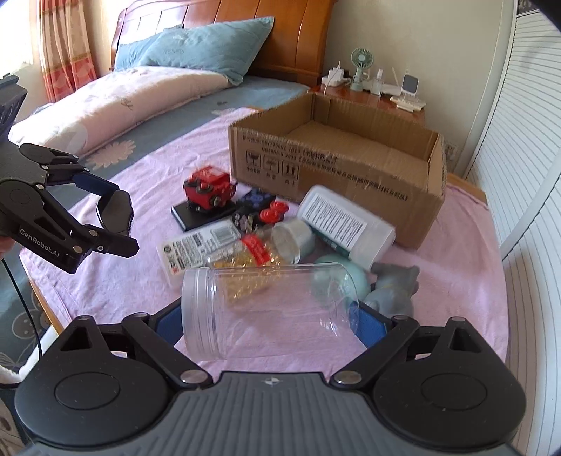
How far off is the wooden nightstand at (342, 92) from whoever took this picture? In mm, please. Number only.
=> 914
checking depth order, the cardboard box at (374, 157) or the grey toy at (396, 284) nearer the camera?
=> grey toy
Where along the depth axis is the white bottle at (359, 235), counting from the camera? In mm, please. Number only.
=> 203
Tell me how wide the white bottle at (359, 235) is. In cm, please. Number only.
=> 4.3
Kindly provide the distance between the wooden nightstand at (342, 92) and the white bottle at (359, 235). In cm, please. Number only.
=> 95.3
